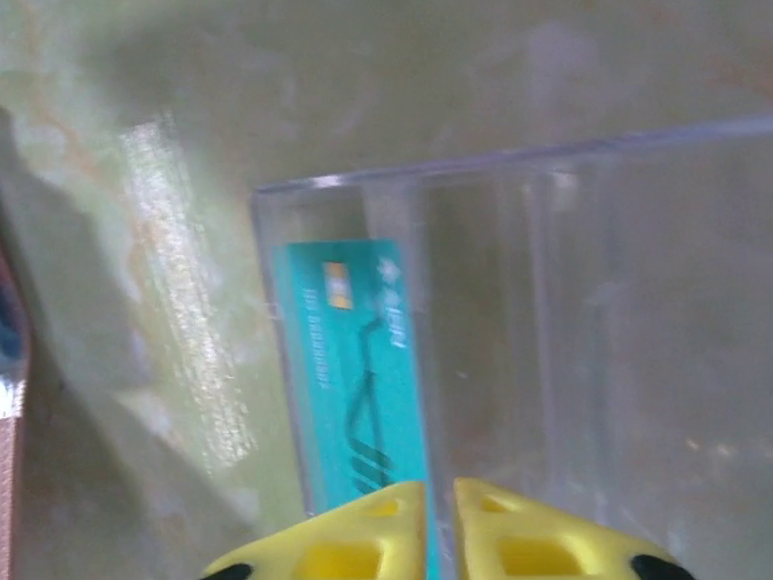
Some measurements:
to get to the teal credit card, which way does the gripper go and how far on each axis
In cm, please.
left 2.0 centimetres, then up 1.5 centimetres, then forward 3.7 centimetres
